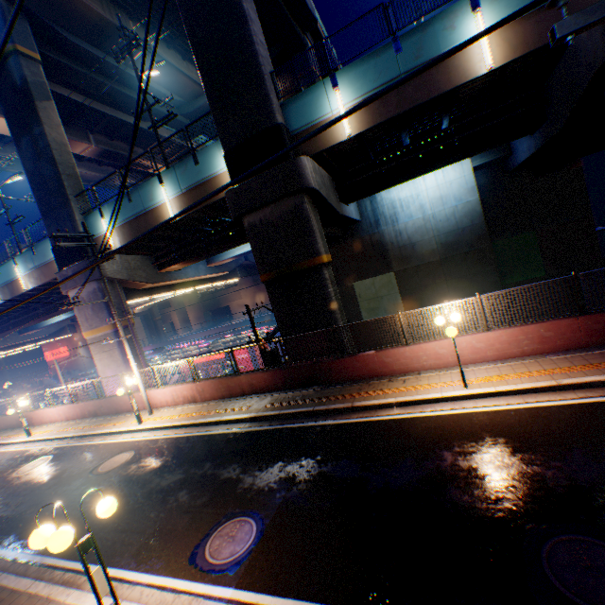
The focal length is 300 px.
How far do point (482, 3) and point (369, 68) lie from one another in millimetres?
3895

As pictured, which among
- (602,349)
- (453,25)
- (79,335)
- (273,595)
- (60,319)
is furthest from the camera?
(79,335)

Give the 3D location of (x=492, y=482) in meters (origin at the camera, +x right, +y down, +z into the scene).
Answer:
(3.53, 3.34, 5.61)

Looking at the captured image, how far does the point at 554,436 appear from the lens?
627 centimetres

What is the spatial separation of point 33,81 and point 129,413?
20.2 meters

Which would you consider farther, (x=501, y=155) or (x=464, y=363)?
(x=501, y=155)

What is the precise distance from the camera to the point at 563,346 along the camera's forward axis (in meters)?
9.10

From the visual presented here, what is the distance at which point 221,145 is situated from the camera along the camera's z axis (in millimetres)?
13844

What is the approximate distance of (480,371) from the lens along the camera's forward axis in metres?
9.47

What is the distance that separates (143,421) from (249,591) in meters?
11.7

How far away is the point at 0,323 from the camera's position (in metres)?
30.7

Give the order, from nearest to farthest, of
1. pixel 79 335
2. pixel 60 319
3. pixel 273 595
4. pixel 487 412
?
pixel 273 595 < pixel 487 412 < pixel 60 319 < pixel 79 335

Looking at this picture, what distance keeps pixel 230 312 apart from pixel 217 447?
60.4 meters

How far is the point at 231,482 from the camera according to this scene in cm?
802

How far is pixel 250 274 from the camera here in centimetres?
3547

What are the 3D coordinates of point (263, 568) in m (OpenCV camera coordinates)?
(-0.68, 4.64, 5.27)

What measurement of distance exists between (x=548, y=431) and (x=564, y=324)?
4.17 m

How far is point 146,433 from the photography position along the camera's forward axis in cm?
1348

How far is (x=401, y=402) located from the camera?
920 cm

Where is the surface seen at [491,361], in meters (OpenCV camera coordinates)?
(6.15, 1.93, 9.87)

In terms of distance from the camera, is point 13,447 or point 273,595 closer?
point 273,595

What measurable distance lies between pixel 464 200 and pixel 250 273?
23476 millimetres

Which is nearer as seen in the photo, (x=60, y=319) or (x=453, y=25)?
(x=453, y=25)
